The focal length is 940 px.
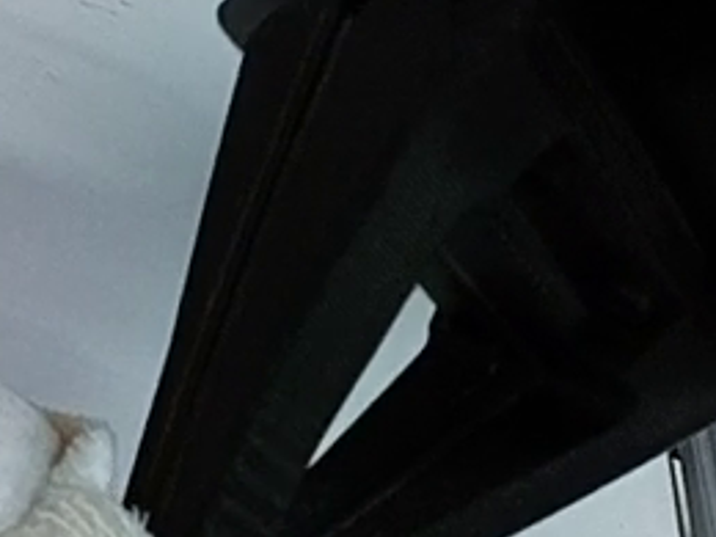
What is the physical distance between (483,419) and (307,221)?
39 millimetres

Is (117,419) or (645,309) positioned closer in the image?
(645,309)

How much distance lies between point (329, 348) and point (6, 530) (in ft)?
0.113

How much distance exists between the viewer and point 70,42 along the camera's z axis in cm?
31.5

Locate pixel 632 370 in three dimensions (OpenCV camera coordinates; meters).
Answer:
(0.031, 0.012, 0.103)

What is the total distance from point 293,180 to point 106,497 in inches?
1.44

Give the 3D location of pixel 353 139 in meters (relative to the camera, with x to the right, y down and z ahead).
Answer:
(0.000, -0.012, 0.090)

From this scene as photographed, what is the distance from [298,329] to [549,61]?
0.034 metres

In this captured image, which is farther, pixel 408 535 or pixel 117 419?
pixel 117 419

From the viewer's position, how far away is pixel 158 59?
334mm

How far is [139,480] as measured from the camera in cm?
9.9

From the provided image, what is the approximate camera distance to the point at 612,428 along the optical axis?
10.6 centimetres

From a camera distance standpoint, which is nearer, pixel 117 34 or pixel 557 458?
pixel 557 458

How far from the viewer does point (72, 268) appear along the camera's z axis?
251 millimetres

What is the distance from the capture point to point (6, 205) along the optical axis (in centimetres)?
25.4

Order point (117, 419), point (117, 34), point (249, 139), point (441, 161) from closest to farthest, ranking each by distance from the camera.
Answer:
point (441, 161) → point (249, 139) → point (117, 419) → point (117, 34)

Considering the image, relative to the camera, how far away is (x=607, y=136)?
0.293 feet

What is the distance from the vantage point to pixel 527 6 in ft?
0.269

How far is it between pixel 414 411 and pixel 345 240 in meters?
0.041

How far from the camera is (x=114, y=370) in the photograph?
0.236 m

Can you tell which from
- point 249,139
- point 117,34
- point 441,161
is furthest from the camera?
point 117,34

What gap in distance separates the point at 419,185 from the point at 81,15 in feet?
0.914

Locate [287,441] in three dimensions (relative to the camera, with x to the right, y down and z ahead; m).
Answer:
(-0.007, 0.017, 0.092)
